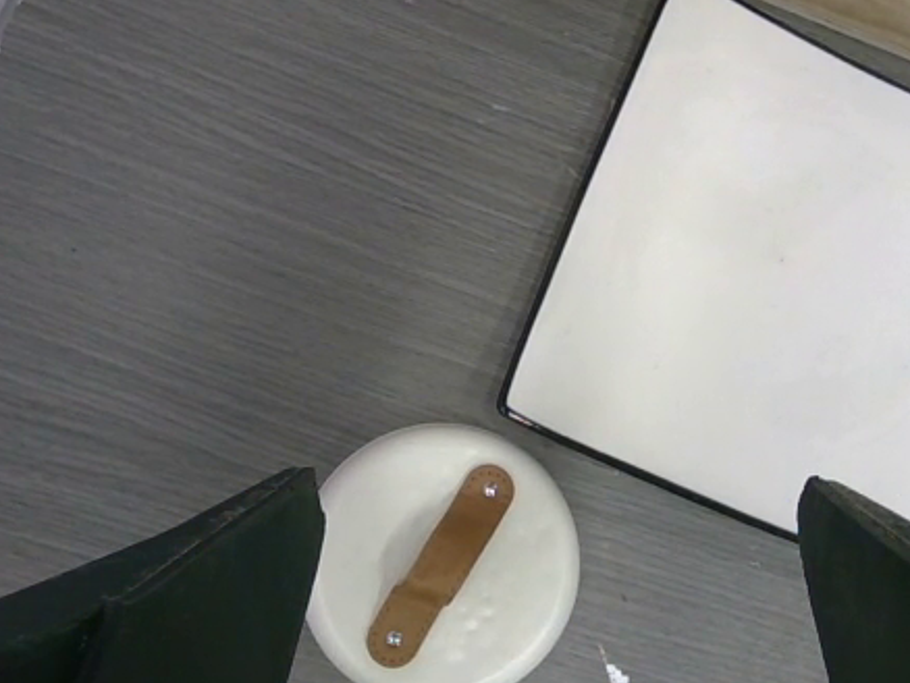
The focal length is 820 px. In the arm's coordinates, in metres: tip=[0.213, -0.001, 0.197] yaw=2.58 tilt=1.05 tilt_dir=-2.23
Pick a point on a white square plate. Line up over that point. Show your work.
White square plate: pixel (792, 291)
Where the gripper would land: (487, 510)
Error right in the image ≈ 0.131 m
Error up in the image ≈ 0.096 m
Image right, in the arm's axes = (cos(yaw), sin(yaw)) = (cos(2.58), sin(2.58)) = (-0.846, 0.533)
Image up, in the arm's axes = (-sin(yaw), cos(yaw)) = (-0.533, -0.846)
Move = error right × image right + error up × image up = 0.131 × (-0.846, 0.533) + 0.096 × (-0.533, -0.846) = (-0.162, -0.011) m
Target = tip + move = (0.213, -0.001) + (-0.162, -0.011) = (0.051, -0.012) m
Distance to move = √((-0.162)² + (-0.011)²) = 0.162 m
Lined up to begin with (within 0.02 m)? 0.162 ≥ 0.02, so no
